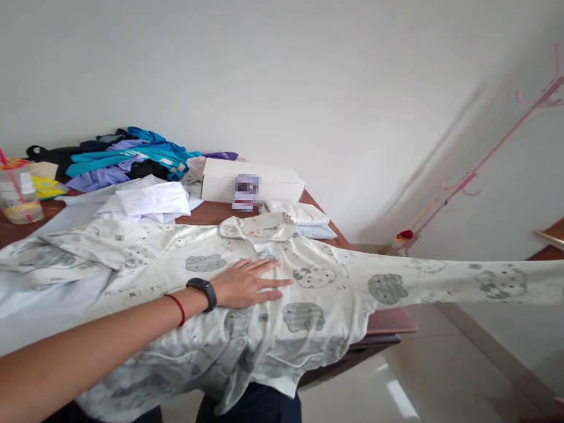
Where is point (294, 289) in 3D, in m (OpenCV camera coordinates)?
(0.024, 0.210, 0.473)

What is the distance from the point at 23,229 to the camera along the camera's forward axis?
489 mm

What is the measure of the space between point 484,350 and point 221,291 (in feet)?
5.759

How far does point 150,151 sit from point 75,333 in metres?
0.784

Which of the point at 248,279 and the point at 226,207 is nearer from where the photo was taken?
the point at 248,279

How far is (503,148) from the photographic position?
116.3cm

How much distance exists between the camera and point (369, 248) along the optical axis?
5.834ft

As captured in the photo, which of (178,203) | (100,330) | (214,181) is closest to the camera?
(100,330)

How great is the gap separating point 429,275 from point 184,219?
57.7 cm

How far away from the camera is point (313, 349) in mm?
427

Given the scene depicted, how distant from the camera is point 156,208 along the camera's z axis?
56.8cm

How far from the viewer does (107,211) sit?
522 mm

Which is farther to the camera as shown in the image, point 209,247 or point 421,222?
point 421,222

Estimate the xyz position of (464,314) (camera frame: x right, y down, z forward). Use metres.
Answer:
(1.037, 0.779, 1.412)

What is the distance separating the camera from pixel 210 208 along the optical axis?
0.700 metres

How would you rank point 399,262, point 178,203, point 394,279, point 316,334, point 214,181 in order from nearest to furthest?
point 316,334 < point 394,279 < point 399,262 < point 178,203 < point 214,181

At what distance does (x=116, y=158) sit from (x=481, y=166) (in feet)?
5.418

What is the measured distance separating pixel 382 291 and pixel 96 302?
0.496 meters

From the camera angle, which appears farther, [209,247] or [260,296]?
[209,247]

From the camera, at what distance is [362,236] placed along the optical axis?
5.543 ft

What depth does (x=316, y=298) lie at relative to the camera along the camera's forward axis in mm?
457

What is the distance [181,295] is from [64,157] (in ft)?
2.485

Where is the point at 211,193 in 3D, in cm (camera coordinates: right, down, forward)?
(-23.3, -7.6, 71.7)
